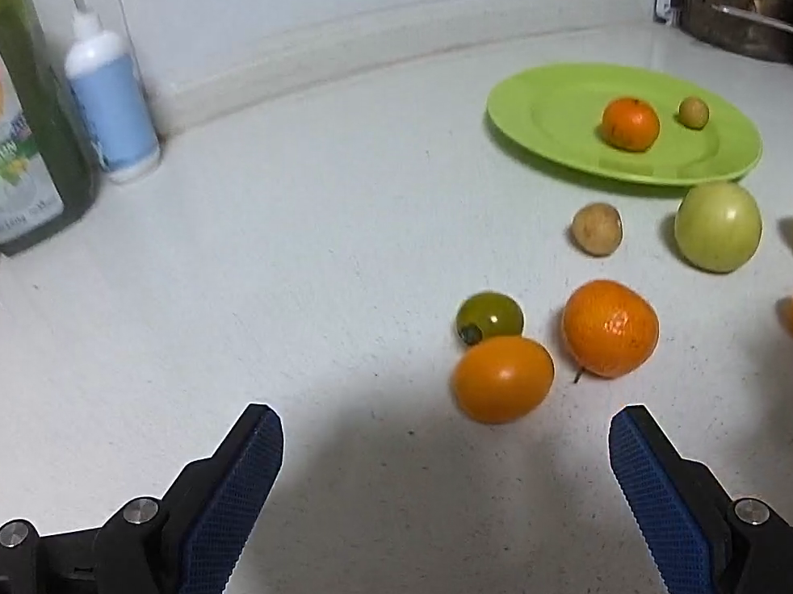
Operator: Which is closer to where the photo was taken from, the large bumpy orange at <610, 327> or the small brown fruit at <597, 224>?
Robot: the large bumpy orange
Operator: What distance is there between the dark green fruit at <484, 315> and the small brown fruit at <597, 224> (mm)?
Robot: about 87 millimeters
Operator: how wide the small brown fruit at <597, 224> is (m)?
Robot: about 0.027 meters
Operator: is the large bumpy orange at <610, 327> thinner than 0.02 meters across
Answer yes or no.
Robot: no
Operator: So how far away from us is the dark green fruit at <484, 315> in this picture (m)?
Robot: about 0.202 meters
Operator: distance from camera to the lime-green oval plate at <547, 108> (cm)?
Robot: about 38.7 centimeters
